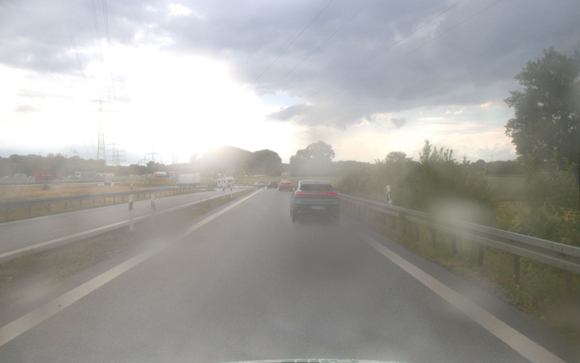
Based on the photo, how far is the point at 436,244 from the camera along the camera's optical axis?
450 inches

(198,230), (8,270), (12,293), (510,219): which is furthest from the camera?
(198,230)

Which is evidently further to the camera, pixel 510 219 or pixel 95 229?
pixel 95 229

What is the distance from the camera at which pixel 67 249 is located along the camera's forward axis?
1128 centimetres

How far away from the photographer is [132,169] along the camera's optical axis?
14.8 meters

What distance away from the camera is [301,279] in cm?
760

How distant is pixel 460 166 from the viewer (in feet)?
57.9

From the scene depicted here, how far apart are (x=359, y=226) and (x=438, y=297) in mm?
9667

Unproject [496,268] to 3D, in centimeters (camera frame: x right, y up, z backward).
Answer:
(342, -146, -828)

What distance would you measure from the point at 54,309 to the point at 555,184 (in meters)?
9.25

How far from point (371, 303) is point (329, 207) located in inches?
419

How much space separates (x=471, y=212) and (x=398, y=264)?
25.3ft

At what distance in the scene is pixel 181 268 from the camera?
8584 mm

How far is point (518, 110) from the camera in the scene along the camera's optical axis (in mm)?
79739

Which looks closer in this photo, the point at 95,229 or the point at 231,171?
the point at 95,229

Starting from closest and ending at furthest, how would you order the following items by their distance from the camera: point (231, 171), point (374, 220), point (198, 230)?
1. point (198, 230)
2. point (374, 220)
3. point (231, 171)

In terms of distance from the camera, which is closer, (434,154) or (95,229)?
(95,229)

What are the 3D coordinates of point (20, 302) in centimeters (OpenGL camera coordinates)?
(-358, -154, -637)

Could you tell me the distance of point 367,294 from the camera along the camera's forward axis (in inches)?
263

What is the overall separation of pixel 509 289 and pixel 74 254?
800 cm

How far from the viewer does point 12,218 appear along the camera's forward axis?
2100 cm

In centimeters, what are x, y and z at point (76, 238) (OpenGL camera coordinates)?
(-574, -151, -1283)

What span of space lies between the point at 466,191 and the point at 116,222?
11259 mm
